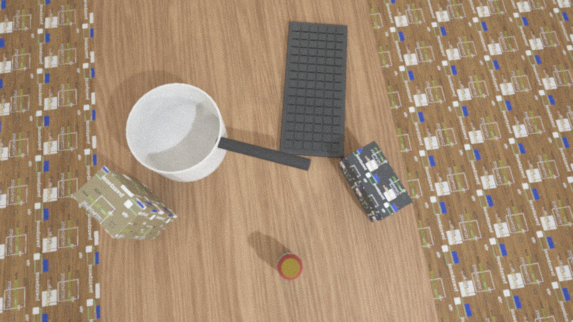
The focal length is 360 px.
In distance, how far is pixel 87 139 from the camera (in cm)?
163.1

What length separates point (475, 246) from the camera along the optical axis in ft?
5.105

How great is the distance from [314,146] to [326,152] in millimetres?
27

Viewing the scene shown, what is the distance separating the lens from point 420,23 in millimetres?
1807

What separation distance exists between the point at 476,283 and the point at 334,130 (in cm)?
121.3

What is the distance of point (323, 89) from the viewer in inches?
29.61

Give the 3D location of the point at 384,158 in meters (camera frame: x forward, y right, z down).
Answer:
(0.654, 0.178, -0.005)

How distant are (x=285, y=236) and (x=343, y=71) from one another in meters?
0.364

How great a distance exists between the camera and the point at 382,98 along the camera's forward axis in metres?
0.765

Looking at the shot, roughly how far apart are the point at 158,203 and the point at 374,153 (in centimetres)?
40.4

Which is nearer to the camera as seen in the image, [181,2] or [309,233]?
[309,233]

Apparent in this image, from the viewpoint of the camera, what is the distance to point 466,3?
184.0 centimetres

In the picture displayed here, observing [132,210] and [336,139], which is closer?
[132,210]

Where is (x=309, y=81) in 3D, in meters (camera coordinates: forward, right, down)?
(0.753, 0.048, -0.167)

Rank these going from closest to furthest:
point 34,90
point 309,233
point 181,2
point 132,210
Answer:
point 132,210 < point 309,233 < point 181,2 < point 34,90

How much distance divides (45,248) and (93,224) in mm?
213

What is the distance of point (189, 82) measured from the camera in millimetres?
765

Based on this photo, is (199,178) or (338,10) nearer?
(199,178)

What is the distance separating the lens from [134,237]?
0.591 m

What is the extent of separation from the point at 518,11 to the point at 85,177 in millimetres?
2257

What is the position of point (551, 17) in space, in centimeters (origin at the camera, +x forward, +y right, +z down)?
(183.1, 135.4, -73.3)

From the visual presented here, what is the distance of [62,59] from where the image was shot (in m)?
1.721

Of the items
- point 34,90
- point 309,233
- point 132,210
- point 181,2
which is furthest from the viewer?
point 34,90
